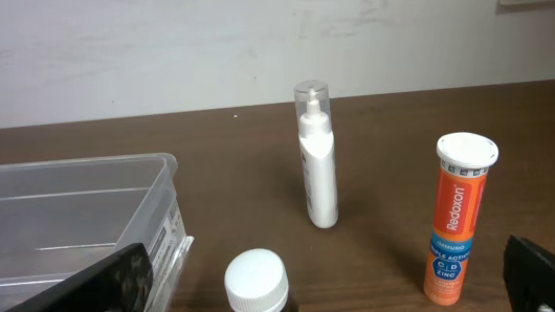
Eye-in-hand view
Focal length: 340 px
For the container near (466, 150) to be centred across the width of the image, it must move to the left.
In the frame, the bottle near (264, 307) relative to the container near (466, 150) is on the left.
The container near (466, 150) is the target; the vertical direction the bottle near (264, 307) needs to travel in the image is up.
